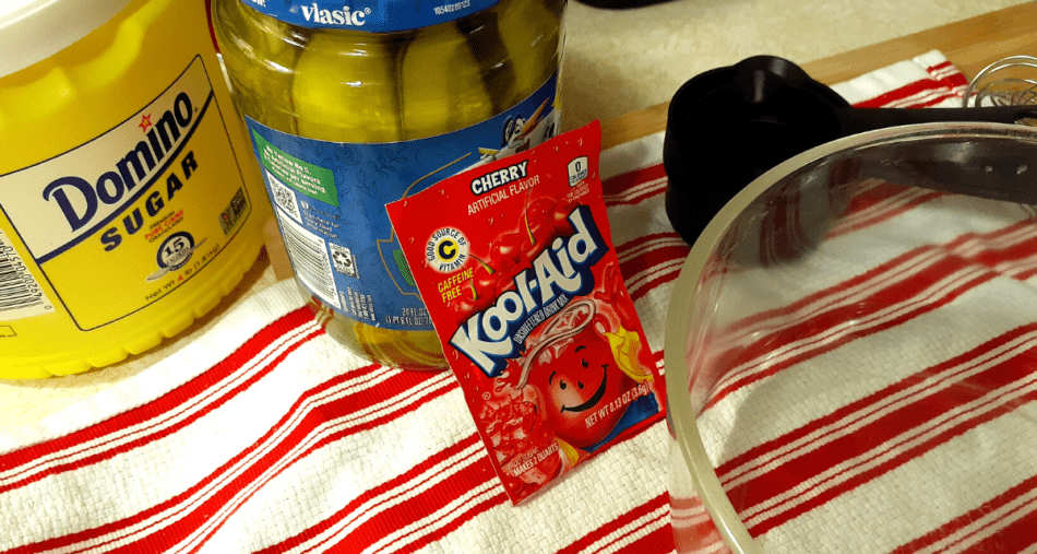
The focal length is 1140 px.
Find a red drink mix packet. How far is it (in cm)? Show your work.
Pixel: (532, 308)
Edge pixels: (496, 161), (574, 466)
Size in the image = √((574 - 496)² + (466 - 161)²) = 315 px
Actual size ≈ 9.8 cm
Depth = focal length · actual size / size in the image = 1140 · 9.8 / 315 = 35.5 cm
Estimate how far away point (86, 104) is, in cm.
33.0
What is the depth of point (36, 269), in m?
0.35
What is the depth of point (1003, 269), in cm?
39.4
